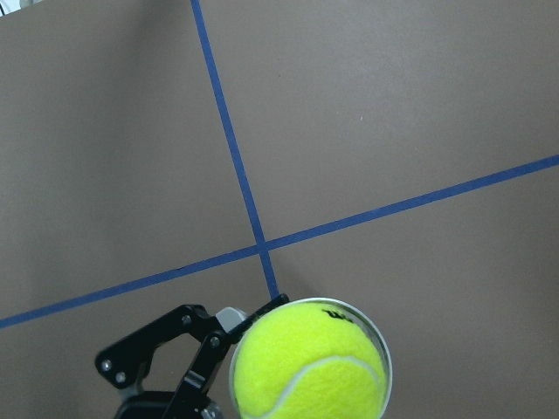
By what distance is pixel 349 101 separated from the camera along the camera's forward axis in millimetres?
450

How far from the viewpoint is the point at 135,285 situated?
0.447 meters

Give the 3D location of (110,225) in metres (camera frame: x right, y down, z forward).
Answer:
(-0.195, 0.020, 0.464)

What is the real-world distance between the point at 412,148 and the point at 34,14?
0.516 metres

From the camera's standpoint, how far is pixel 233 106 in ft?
1.539

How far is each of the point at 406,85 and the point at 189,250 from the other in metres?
0.301

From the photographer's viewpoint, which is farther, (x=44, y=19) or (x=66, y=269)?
(x=44, y=19)

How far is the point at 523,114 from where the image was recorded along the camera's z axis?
0.421 metres

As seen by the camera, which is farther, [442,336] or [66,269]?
[66,269]

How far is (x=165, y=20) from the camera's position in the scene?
1.647ft

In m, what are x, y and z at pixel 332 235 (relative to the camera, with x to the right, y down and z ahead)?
(0.056, 0.029, 0.426)

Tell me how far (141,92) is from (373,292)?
356 millimetres

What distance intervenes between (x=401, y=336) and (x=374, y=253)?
85 mm

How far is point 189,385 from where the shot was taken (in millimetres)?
222

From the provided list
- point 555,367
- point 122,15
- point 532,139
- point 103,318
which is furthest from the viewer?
point 122,15

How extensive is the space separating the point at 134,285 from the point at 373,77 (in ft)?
1.159

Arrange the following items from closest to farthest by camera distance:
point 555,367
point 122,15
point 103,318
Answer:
point 555,367
point 103,318
point 122,15

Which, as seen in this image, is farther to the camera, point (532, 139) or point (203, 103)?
point (203, 103)

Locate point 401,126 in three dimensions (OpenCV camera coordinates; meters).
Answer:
(0.132, -0.089, 0.437)

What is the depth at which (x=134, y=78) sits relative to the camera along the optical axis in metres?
0.494

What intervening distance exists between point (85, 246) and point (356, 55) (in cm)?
38.1

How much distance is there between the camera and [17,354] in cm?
45.2

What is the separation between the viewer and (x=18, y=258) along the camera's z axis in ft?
1.551
